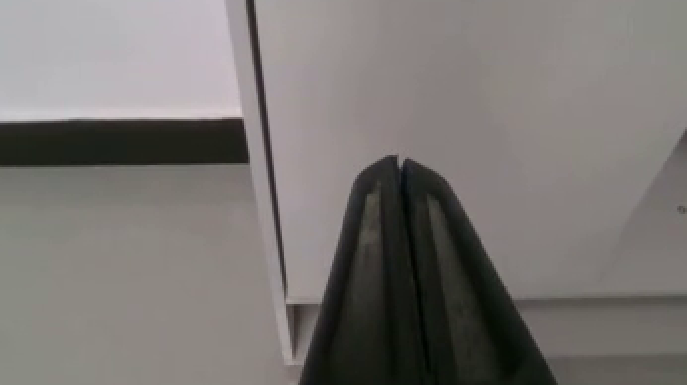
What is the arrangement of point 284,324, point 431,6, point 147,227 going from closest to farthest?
point 431,6 < point 284,324 < point 147,227

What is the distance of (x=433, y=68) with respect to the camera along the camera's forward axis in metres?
0.307

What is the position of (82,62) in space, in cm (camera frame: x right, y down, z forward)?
(-24.2, -12.0, 60.1)

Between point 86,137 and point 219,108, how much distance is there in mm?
143

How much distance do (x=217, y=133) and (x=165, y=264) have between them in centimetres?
14.2

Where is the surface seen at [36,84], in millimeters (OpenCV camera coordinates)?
(-294, -103, 619)

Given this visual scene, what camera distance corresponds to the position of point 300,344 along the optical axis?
1.838ft

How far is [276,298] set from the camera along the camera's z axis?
18.42 inches

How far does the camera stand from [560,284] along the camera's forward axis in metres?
0.478

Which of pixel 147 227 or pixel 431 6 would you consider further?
pixel 147 227

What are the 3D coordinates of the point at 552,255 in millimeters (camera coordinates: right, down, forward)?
(143, 43, 443)

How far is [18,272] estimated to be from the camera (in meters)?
0.621

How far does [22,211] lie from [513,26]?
21.84 inches

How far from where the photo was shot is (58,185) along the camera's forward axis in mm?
679

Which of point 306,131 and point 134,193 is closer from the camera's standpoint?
point 306,131

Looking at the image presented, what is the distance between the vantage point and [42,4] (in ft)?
1.827

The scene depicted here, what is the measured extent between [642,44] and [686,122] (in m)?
0.068

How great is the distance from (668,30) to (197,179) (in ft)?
1.633

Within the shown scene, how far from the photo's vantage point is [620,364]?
1.941 ft

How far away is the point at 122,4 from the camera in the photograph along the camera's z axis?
558mm

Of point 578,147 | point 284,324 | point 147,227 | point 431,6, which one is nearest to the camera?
point 431,6

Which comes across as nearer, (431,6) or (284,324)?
(431,6)

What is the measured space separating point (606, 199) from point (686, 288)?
0.518 ft
